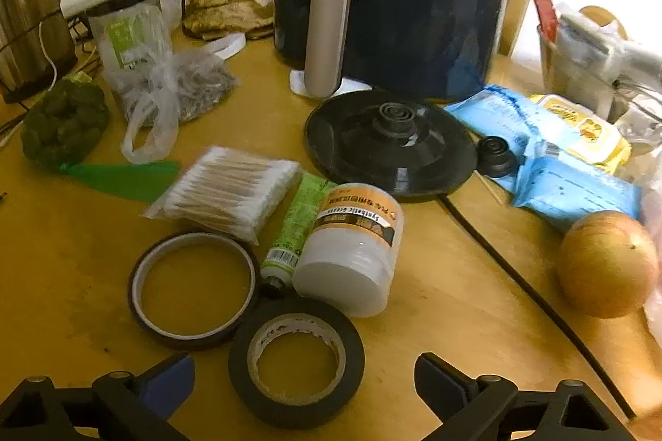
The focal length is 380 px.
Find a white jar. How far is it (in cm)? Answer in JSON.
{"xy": [347, 262], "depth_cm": 18.6}
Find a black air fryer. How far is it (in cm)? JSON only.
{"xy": [395, 1], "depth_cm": 26.6}
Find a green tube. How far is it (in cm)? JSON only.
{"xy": [280, 262], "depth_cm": 21.7}
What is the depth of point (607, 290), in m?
0.180
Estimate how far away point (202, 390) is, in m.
0.197
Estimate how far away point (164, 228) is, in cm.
26.4
